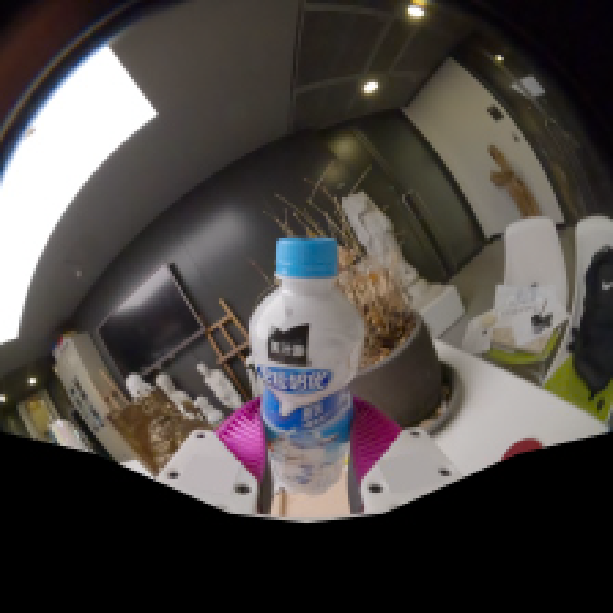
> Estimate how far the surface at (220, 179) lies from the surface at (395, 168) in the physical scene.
approx. 7.7 feet
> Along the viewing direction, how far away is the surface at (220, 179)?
approx. 7.9 feet
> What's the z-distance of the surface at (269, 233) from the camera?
approx. 8.2 feet
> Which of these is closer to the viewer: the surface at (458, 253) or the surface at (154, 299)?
the surface at (154, 299)
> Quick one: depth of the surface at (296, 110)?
approx. 6.5 feet
